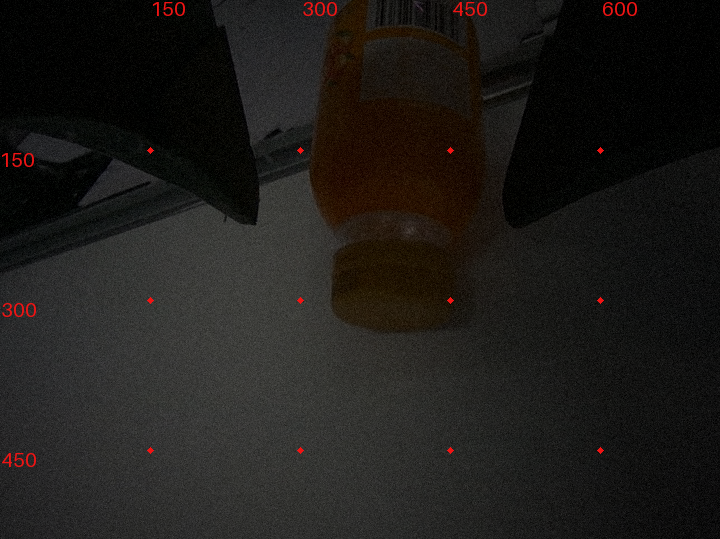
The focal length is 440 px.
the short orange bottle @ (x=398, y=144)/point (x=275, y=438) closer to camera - The short orange bottle @ (x=398, y=144).
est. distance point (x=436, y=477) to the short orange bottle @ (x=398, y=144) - 9.8 centimeters.
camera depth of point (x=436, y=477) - 12.5 centimeters.
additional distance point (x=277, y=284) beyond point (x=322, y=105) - 5.2 centimeters.
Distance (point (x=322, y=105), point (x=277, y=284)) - 8.7 centimeters.
